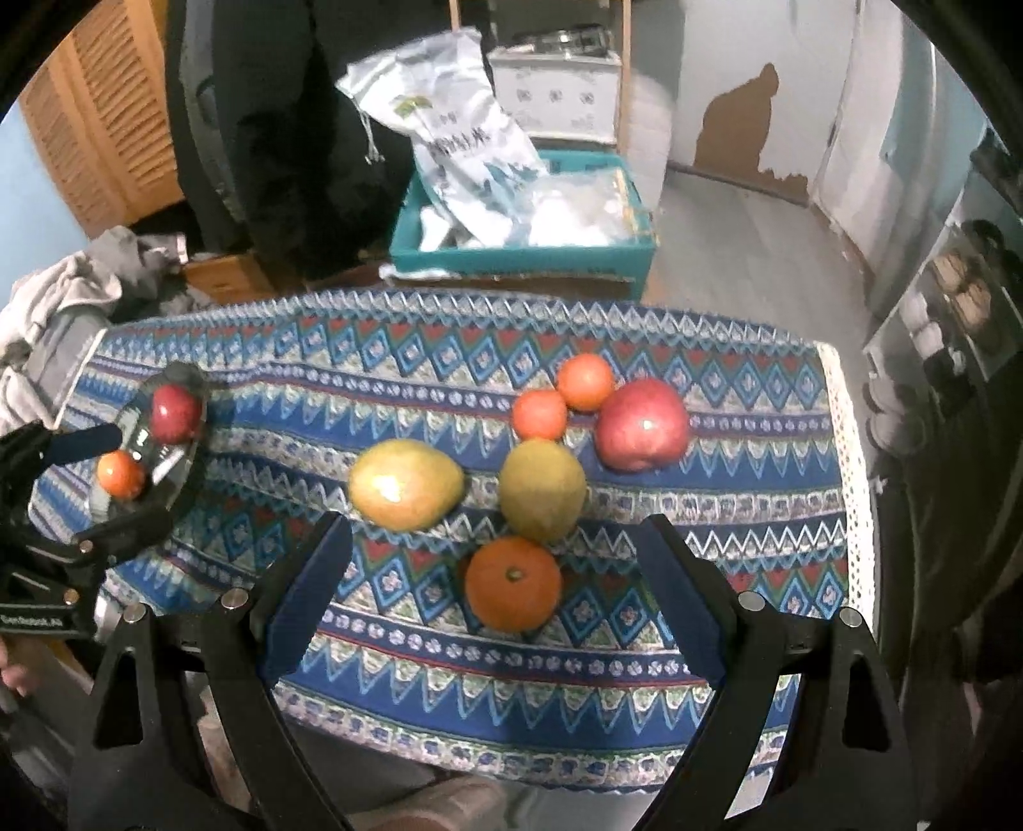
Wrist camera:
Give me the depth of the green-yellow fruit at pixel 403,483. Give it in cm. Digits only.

25.1

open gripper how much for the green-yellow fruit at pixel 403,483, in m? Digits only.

0.073

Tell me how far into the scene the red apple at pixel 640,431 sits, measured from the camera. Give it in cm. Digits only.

25.5

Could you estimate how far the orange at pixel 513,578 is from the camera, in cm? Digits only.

22.3

